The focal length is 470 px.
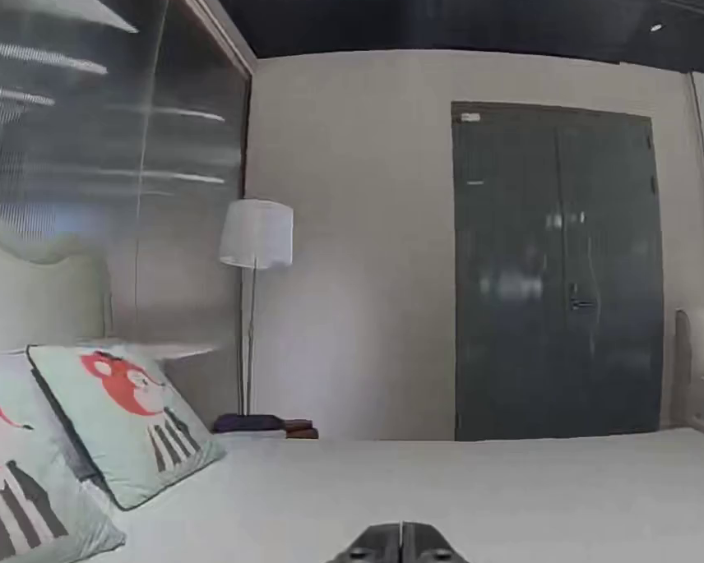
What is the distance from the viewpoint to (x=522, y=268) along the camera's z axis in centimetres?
282.7

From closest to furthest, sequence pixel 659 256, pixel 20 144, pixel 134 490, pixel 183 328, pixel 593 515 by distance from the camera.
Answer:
pixel 593 515, pixel 134 490, pixel 20 144, pixel 183 328, pixel 659 256

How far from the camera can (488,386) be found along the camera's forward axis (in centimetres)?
279.2

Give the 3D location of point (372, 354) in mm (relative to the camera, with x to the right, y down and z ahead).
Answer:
(123, 455, 2893)

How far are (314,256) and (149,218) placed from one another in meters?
1.240

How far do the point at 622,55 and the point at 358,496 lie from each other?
3.496m

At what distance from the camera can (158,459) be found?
0.896 meters

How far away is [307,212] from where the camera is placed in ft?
9.956

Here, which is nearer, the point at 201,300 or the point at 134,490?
the point at 134,490

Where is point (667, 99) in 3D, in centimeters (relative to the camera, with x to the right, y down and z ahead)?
(224.5, -141.3, 277.2)

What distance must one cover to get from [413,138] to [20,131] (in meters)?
2.350

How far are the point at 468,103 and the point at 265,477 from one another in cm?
275.0

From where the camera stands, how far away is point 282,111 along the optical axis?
123.63 inches

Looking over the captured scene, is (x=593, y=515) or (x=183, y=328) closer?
(x=593, y=515)

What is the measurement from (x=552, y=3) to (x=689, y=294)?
210.9 centimetres

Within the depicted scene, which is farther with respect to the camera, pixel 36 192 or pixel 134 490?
pixel 36 192

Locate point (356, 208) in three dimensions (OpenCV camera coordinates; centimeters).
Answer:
(2.5, -47.1, 299.4)

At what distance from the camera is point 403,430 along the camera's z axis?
9.278 ft

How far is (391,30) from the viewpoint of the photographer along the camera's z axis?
3.058 meters

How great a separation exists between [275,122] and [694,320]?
3.078 m

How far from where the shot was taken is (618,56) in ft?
9.143

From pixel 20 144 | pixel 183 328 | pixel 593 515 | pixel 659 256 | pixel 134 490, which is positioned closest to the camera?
pixel 593 515

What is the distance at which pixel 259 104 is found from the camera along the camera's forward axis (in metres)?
3.172
